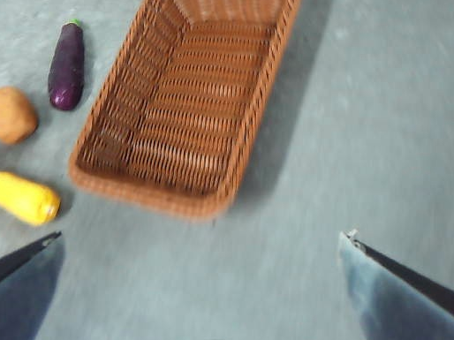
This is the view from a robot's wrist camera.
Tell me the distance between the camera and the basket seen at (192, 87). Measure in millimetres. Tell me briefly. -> 473 mm or so.
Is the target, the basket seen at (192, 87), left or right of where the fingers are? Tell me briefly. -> Left.
